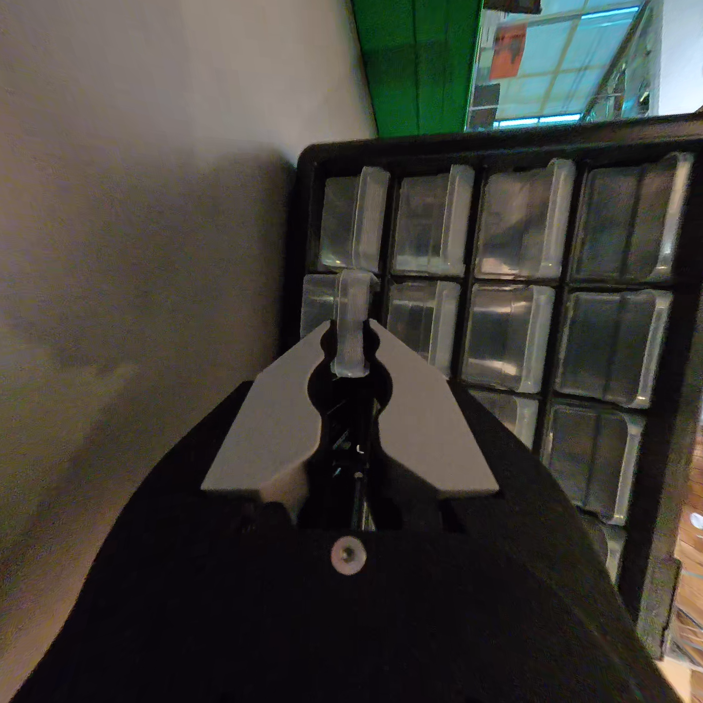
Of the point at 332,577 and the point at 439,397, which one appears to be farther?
the point at 439,397

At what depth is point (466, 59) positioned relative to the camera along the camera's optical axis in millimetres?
258

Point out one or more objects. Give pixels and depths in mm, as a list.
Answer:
- drawer handle (352, 327): 152 mm

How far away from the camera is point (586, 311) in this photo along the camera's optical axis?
0.149m

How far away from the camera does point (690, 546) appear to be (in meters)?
2.942

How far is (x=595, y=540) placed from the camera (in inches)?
5.93

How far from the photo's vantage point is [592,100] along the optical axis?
4.340 metres

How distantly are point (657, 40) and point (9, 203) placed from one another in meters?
5.289

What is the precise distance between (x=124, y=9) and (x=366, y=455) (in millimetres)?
200

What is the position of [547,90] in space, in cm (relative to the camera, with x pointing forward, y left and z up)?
(447.6, -297.6, 395.9)

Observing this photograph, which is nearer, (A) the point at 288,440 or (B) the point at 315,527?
(A) the point at 288,440

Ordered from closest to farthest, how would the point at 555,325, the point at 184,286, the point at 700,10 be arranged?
1. the point at 184,286
2. the point at 555,325
3. the point at 700,10

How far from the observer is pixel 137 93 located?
0.296 feet

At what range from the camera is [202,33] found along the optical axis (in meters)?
0.110

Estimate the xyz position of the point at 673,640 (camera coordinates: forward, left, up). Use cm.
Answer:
(245.4, -268.2, -240.8)

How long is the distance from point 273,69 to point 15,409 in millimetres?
185

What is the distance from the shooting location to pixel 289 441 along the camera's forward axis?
74mm

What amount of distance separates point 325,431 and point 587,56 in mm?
6481
